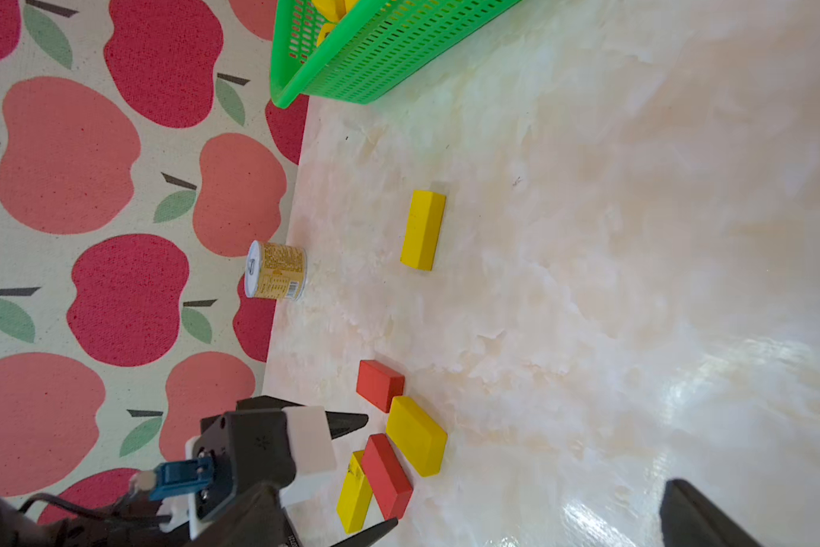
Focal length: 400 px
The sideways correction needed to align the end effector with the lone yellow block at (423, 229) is 4cm to the left.
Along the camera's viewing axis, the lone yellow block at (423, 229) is 33cm out.
